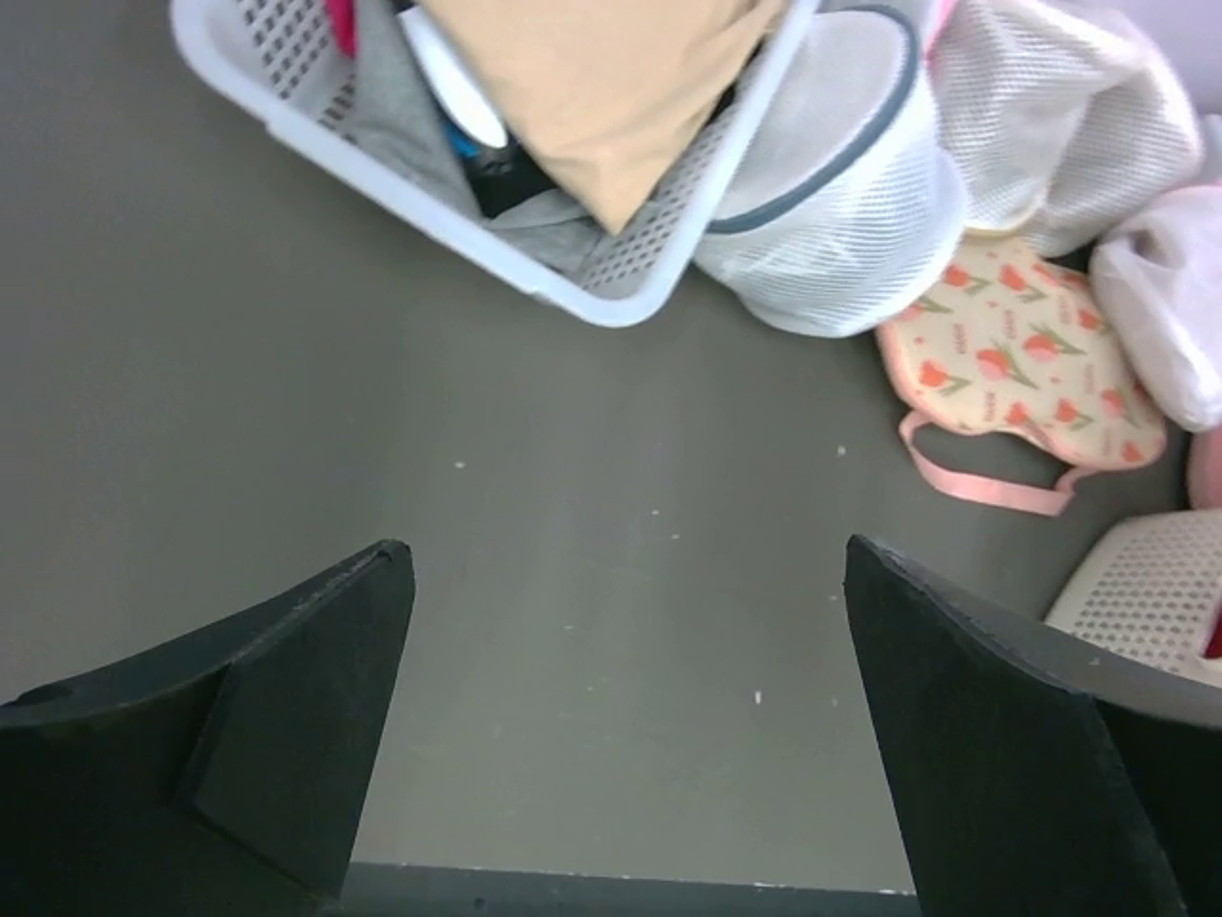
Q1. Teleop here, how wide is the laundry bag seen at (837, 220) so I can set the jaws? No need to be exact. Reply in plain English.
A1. That'd be about 141 mm.

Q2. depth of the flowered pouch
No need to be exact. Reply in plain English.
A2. About 544 mm from the camera.

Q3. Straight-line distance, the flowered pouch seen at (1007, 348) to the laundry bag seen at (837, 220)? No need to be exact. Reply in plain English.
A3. That's roughly 214 mm.

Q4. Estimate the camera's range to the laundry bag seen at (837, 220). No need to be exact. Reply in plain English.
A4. Maybe 416 mm.

